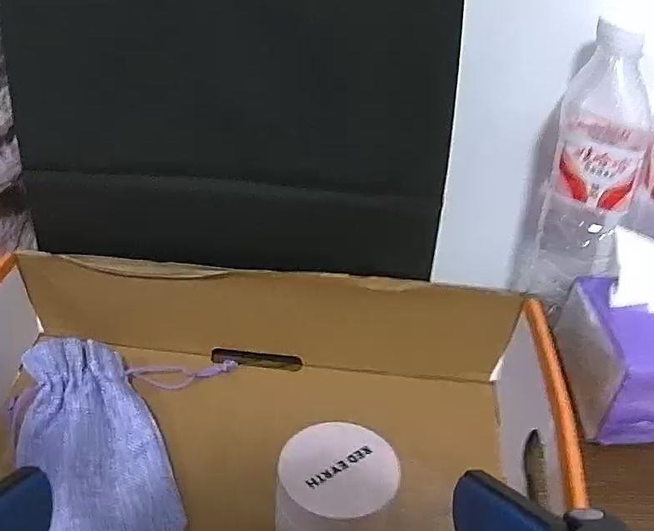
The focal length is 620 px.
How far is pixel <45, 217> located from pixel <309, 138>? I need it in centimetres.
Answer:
17.9 centimetres.
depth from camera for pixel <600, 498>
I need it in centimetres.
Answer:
31.5 centimetres.
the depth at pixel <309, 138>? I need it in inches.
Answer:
12.5 inches.
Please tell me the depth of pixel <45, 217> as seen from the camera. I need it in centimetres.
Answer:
36.4 centimetres.
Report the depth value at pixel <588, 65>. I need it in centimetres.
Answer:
36.4 centimetres.
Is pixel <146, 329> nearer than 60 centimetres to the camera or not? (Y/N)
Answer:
Y.
